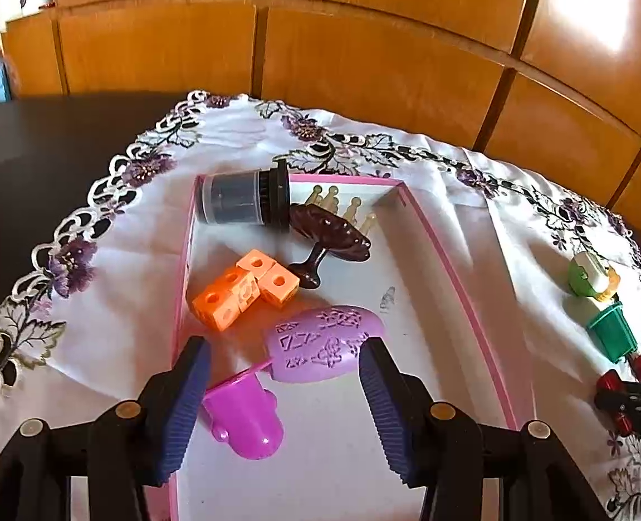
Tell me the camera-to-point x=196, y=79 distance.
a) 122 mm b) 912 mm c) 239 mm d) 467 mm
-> d
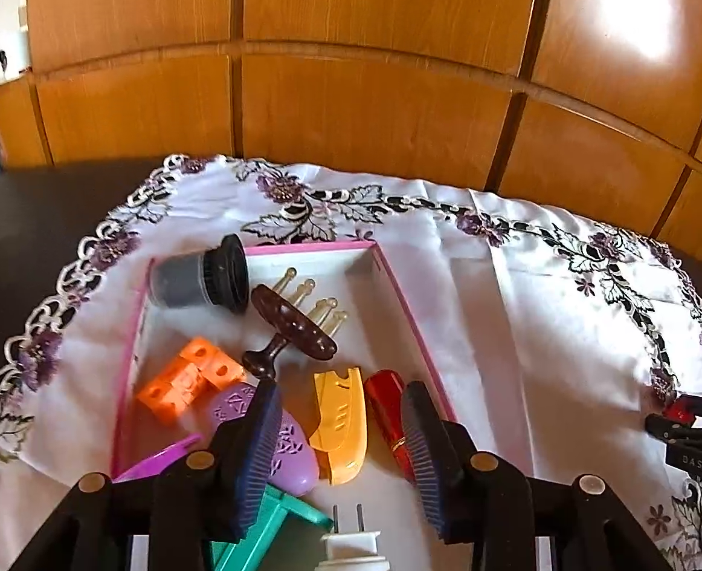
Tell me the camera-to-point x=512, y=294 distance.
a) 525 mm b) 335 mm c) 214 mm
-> b
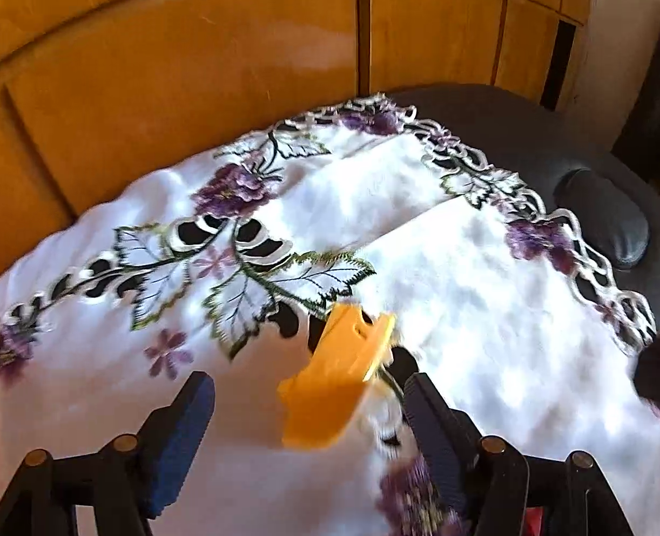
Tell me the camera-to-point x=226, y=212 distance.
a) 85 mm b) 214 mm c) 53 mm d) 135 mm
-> b
